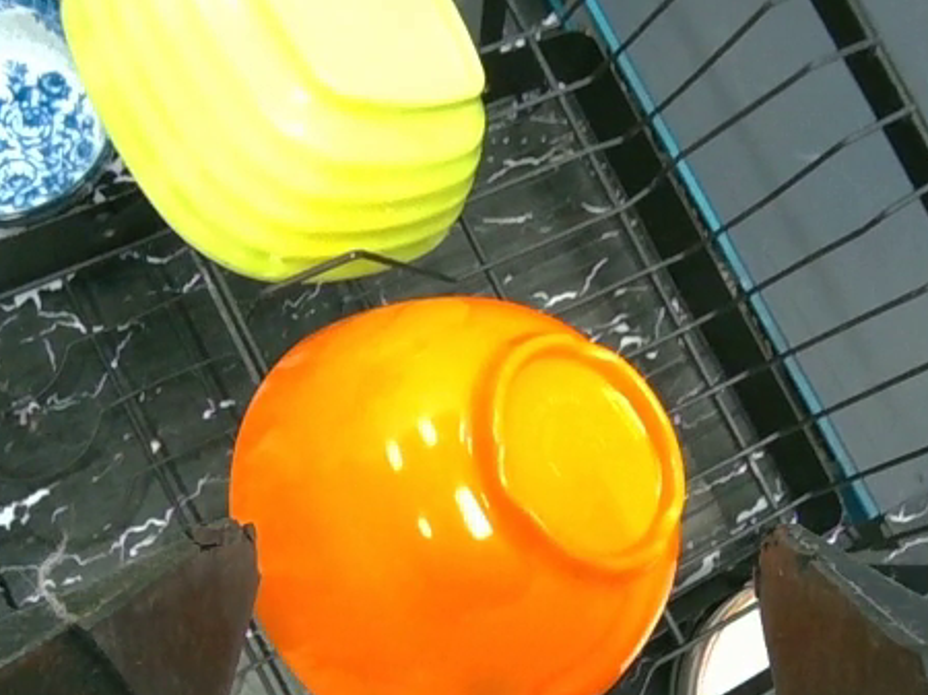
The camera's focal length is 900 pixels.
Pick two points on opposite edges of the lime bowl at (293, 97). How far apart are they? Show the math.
Actual span ≈ 9.4 cm
Edges: (93, 106), (483, 106)
Span in the image = 483 - 93 = 390 px
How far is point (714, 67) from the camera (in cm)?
48.7
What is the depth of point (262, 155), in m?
0.20
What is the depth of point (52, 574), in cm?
42.0
